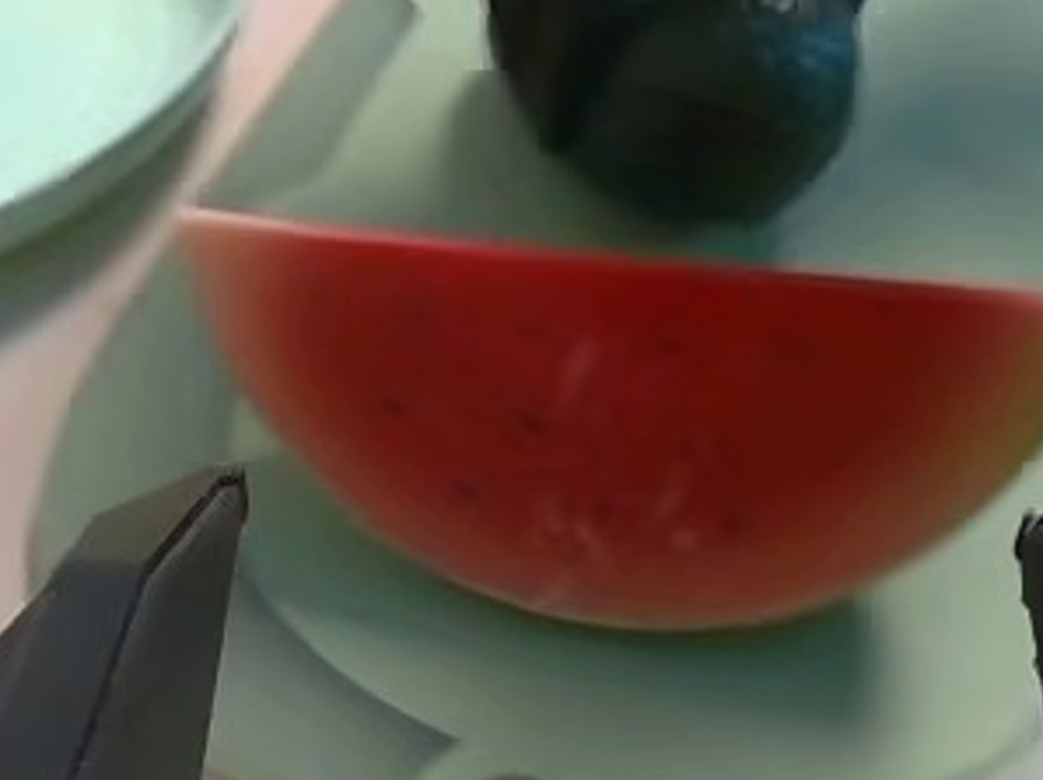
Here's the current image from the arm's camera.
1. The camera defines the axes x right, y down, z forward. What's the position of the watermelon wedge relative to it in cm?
(1.3, -0.4, 19.9)
